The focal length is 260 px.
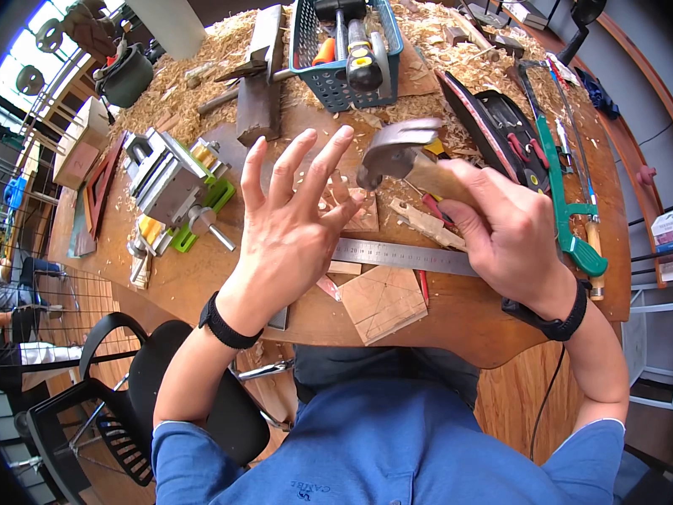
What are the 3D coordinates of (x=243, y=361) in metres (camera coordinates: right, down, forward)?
(-0.424, 0.490, 1.044)

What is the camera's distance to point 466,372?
425mm

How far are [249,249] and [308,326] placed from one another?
144 mm

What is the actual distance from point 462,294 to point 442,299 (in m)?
0.028

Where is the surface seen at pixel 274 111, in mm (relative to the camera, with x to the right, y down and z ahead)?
(-96, -215, 343)

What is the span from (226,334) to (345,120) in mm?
336

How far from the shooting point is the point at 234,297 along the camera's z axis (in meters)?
0.222

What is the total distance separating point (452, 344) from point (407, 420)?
0.117 metres

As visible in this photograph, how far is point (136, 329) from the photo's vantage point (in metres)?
0.589

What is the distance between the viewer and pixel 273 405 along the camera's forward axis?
100.1cm

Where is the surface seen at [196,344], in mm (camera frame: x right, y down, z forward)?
(-147, 95, 229)

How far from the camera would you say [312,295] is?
32.5cm

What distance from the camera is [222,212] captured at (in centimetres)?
36.2

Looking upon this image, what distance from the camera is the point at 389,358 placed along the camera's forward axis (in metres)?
0.430

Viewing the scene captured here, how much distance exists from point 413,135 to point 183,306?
38.0cm

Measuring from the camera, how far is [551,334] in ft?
0.546

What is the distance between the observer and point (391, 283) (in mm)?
307

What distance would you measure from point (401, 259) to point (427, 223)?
5.8 centimetres
